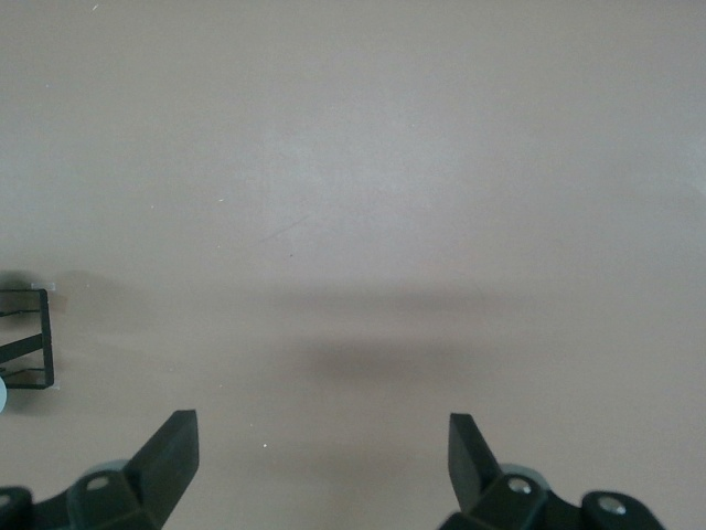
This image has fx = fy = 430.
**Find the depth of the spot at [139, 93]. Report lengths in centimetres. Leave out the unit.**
52.5

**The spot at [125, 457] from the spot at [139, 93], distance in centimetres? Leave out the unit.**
47.9

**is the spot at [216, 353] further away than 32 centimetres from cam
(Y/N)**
Y

